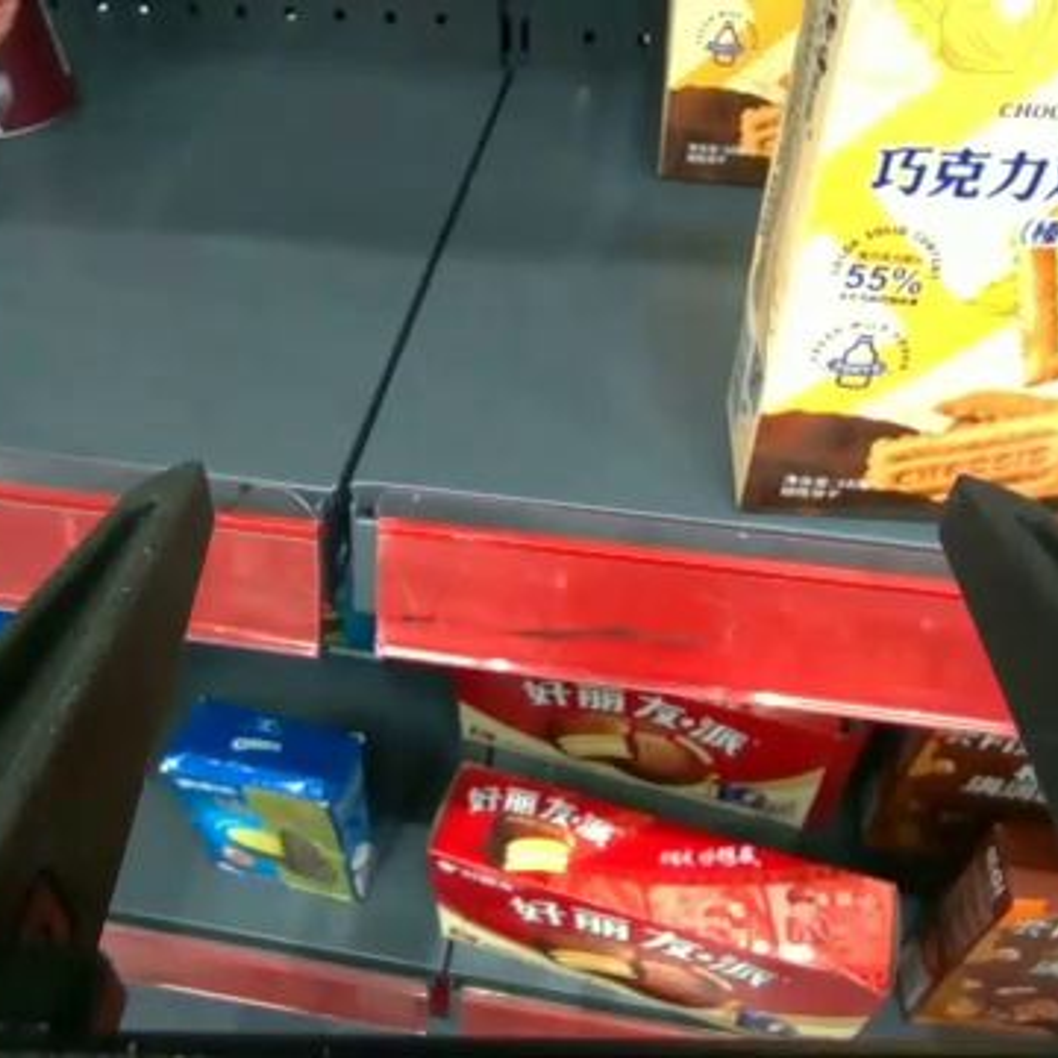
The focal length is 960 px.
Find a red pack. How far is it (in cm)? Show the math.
Pixel: (706, 924)
Edge pixels: (433, 846), (888, 977)
Apparent size = √((888 - 433)² + (977 - 846)²) = 473 px
Physical size ≈ 24.0 cm
Depth = focal length × physical size / apparent size = 960 × 24.0 / 473 = 48.7 cm
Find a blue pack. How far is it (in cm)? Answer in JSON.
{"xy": [263, 768], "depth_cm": 53.7}
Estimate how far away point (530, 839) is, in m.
0.521
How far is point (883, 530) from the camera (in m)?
0.254
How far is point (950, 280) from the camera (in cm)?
20.2
